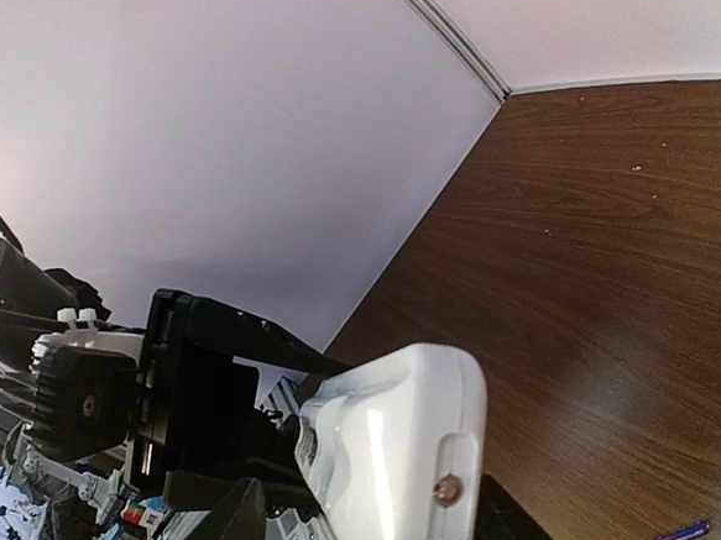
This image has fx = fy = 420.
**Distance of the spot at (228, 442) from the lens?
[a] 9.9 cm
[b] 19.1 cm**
[b]

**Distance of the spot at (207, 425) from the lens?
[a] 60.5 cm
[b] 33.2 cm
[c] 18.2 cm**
[c]

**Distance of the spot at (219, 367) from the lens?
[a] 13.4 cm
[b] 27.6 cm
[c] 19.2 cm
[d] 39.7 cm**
[c]

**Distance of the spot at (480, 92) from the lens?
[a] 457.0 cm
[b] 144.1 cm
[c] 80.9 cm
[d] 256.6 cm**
[c]

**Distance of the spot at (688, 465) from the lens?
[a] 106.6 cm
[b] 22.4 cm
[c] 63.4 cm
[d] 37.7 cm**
[b]

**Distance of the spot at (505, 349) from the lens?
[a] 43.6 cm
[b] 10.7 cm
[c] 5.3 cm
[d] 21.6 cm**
[a]

